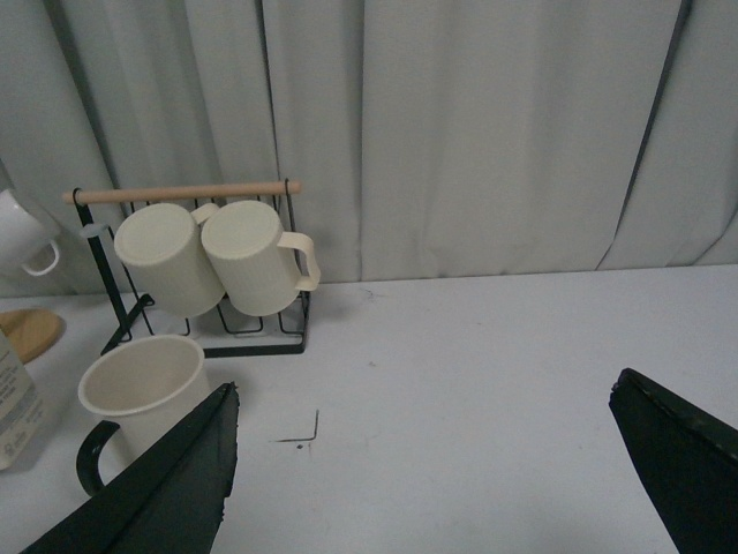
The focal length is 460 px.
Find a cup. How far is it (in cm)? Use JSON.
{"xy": [247, 242], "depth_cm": 41.8}
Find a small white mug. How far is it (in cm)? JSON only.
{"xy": [157, 241], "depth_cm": 41.6}
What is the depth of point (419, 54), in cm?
46.5
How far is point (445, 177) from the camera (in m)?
0.552
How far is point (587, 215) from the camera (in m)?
0.592
